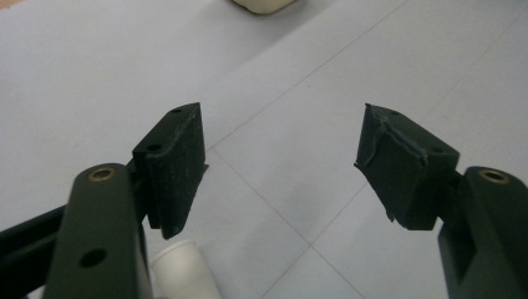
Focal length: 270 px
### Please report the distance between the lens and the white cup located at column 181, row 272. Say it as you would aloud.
Thirteen centimetres.

